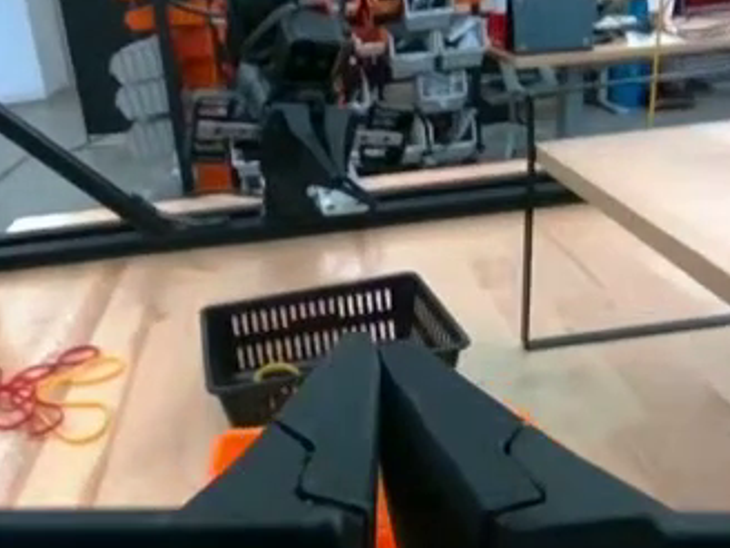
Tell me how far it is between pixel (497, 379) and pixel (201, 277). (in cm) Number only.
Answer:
32.3
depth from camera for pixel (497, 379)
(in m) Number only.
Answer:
0.492
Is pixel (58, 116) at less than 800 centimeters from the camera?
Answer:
yep
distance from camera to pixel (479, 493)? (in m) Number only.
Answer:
0.063
